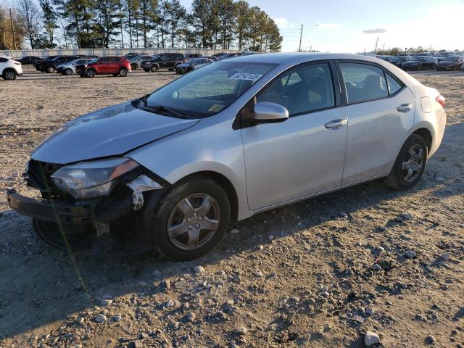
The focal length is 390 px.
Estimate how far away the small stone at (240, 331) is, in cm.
250.6
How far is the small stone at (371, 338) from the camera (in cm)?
241.4
